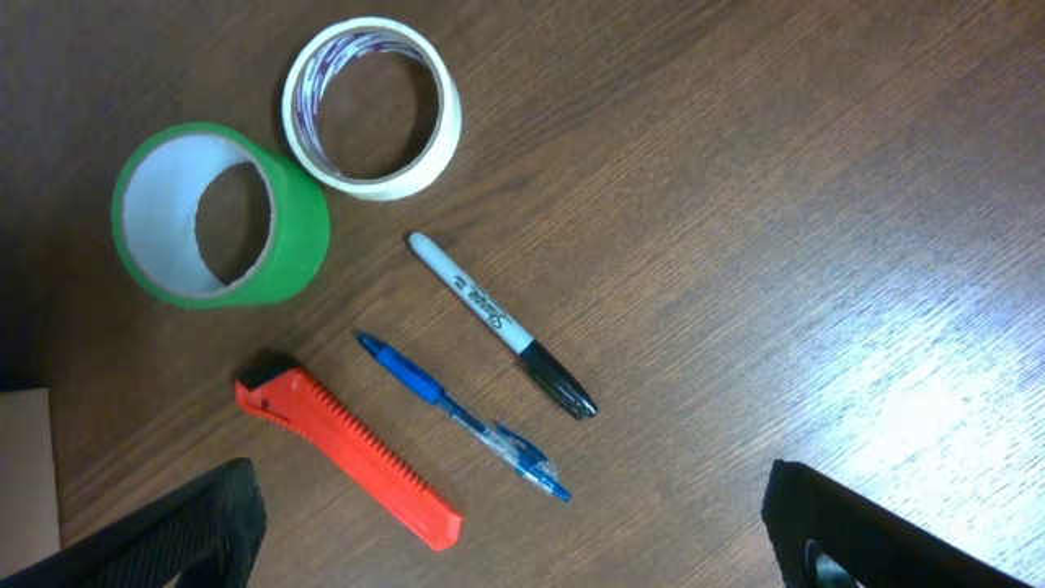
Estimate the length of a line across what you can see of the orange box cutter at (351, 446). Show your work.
Real span ≈ 14.7 cm
Opposite edges: (248, 370), (459, 526)
Apparent span = √((459 - 248)² + (526 - 370)²) = 262 px
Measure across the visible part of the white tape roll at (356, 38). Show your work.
Real span ≈ 9.2 cm
Opposite edges: (293, 68), (454, 149)
Apparent span = √((454 - 293)² + (149 - 68)²) = 180 px
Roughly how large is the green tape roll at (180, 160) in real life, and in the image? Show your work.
Real span ≈ 8.5 cm
Opposite edges: (178, 303), (257, 146)
Apparent span = √((257 - 178)² + (303 - 146)²) = 176 px
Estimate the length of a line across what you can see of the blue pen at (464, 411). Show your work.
Real span ≈ 14.2 cm
Opposite edges: (363, 333), (569, 492)
Apparent span = √((569 - 363)² + (492 - 333)²) = 260 px
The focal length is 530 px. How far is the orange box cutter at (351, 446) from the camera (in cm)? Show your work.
Distance from the camera = focal length · real span / apparent span = 530 · 14.7 / 262 = 29.7 cm
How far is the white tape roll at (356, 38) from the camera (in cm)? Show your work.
Distance from the camera = focal length · real span / apparent span = 530 · 9.2 / 180 = 27.1 cm
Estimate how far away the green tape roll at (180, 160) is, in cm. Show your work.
Distance from the camera = focal length · real span / apparent span = 530 · 8.5 / 176 = 25.6 cm
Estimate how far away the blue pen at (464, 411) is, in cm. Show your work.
Distance from the camera = focal length · real span / apparent span = 530 · 14.2 / 260 = 28.9 cm
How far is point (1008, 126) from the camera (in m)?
0.26
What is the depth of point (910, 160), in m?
0.27
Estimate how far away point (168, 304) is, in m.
0.31
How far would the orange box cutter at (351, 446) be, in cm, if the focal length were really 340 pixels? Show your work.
Distance from the camera = focal length · real span / apparent span = 340 · 14.7 / 262 = 19.1 cm
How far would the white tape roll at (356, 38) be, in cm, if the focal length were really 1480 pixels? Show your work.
Distance from the camera = focal length · real span / apparent span = 1480 · 9.2 / 180 = 75.6 cm
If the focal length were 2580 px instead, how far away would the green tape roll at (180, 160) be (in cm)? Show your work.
Distance from the camera = focal length · real span / apparent span = 2580 · 8.5 / 176 = 124.6 cm
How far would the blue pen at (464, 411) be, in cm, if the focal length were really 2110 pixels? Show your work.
Distance from the camera = focal length · real span / apparent span = 2110 · 14.2 / 260 = 115.2 cm
